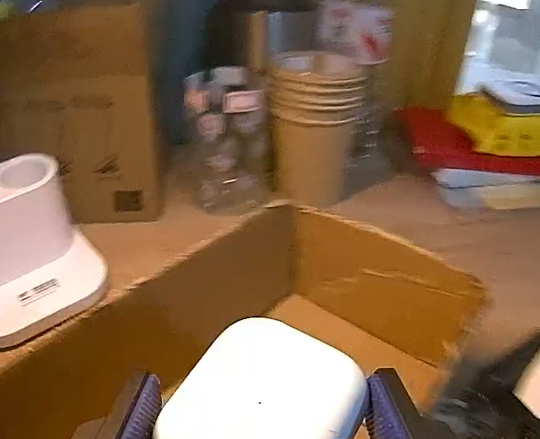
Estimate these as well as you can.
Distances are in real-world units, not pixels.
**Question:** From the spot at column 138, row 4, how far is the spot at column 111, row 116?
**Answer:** 88 mm

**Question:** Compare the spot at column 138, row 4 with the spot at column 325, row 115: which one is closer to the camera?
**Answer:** The spot at column 138, row 4

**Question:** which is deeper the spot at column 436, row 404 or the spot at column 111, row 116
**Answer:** The spot at column 111, row 116

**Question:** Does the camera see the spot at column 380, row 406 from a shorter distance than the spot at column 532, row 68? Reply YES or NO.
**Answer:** YES

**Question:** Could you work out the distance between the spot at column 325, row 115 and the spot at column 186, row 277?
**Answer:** 167 mm

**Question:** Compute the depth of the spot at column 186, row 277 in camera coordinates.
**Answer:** 221 mm

